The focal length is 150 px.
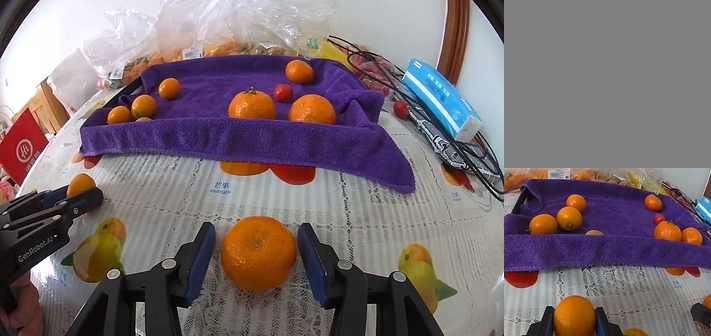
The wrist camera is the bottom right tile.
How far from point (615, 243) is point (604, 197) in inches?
7.74

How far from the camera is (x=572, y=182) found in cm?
28.2

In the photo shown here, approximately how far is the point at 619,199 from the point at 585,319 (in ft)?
0.953

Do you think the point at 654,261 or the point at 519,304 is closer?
the point at 519,304

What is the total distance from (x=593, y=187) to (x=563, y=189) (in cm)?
6.2

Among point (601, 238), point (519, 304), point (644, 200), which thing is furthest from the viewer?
point (644, 200)

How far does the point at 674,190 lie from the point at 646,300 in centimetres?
41.2

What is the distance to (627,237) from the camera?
0.156m

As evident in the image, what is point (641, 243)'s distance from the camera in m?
0.161

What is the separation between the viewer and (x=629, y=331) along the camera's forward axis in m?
0.120

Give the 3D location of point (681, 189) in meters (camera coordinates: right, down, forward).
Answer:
(0.333, -0.276, 0.556)

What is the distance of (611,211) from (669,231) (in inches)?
4.41

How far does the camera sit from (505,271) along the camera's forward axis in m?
0.123

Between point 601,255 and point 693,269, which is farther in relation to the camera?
point 693,269

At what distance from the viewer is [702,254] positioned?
0.209 metres

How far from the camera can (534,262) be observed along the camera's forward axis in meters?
0.126

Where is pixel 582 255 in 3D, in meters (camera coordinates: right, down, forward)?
(-0.024, 0.004, 0.143)

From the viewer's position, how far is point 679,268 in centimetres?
20.8

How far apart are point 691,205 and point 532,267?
1.452ft

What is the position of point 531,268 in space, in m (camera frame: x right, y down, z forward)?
(-0.070, 0.015, 0.127)

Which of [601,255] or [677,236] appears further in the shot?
[677,236]

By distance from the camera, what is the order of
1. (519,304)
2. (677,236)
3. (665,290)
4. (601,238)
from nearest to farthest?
(519,304), (601,238), (665,290), (677,236)

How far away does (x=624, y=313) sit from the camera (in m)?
0.132
